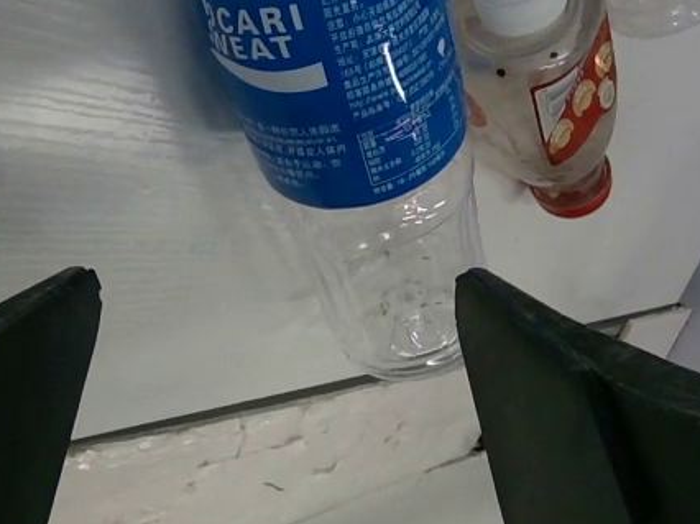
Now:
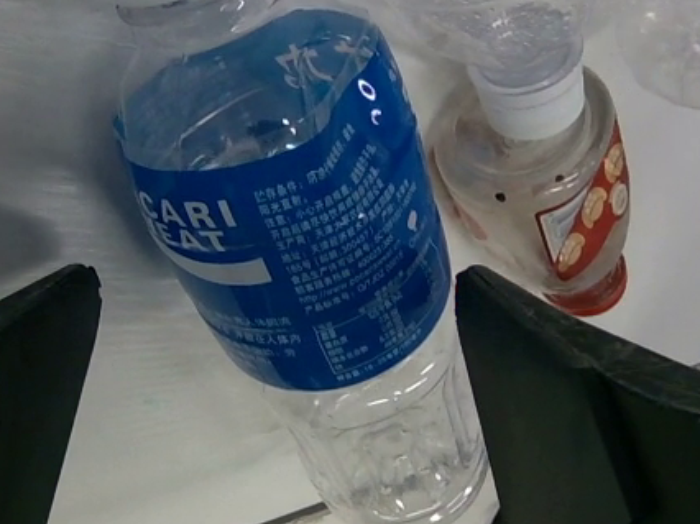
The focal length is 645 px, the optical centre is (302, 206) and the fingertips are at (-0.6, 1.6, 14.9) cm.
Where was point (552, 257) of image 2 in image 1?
[544, 136]
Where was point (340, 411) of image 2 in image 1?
[369, 234]
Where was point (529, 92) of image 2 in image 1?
out of view
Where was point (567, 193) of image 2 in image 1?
[560, 69]
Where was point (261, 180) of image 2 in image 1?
out of view
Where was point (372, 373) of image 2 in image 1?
[402, 189]
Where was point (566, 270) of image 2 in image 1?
[555, 153]
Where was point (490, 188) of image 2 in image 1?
[492, 64]
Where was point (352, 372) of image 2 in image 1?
[387, 184]
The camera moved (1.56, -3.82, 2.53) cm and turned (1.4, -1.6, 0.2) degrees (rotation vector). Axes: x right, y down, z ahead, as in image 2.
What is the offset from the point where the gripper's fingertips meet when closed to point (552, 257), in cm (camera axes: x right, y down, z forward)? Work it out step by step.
In image 1: (544, 136)
Lens distortion: small
Corrected for the turn = (544, 136) rotated by (-1.4, 1.6, -0.2) degrees = (564, 150)
Shift in y = 150 - 257 = -107 px
Pixels from centre = 150 - 206 = -56 px
Depth = (focal length × move down - pixels from centre × move ahead) / shift = (645 × (-3.82) - (-56) × 2.53) / (-107) = (-2463.9 - (-141.68)) / (-107) = -2322.22 / (-107) = 21.7 cm
Right of the camera = (x - centre x) × depth / focal length = (552 - 302) × 21.7 / 645 = 8.4 cm
Down from the camera = (y - centre y) × depth / focal length = (257 - 206) × 21.7 / 645 = 1.7 cm
From the fingertips = (right, down, depth) - fingertips = (8.4, 1.7, 21.7) - (-0.6, 1.6, 14.9) = (9.0, 0.1, 6.8) cm
Is that point where the fingertips would close? no
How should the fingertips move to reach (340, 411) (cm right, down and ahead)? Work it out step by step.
In image 1: (369, 234)
Lens distortion: small
Corrected for the turn = (369, 234) rotated by (-1.4, 1.6, -0.2) degrees = (387, 250)
Shift in y = 250 - 411 = -161 px
Pixels from centre = 250 - 206 = 44 px
Depth = (focal length × move down - pixels from centre × move ahead) / shift = (645 × (-3.82) - 44 × 2.53) / (-161) = (-2463.9 - 111.32) / (-161) = -2575.22 / (-161) = 16.0 cm
Right of the camera = (x - centre x) × depth / focal length = (340 - 302) × 16.0 / 645 = 0.9 cm
Down from the camera = (y - centre y) × depth / focal length = (411 - 206) × 16.0 / 645 = 5.1 cm
From the fingertips = (right, down, depth) - fingertips = (0.9, 5.1, 16.0) - (-0.6, 1.6, 14.9) = (1.5, 3.5, 1.1) cm
Is that point where the fingertips would close? no
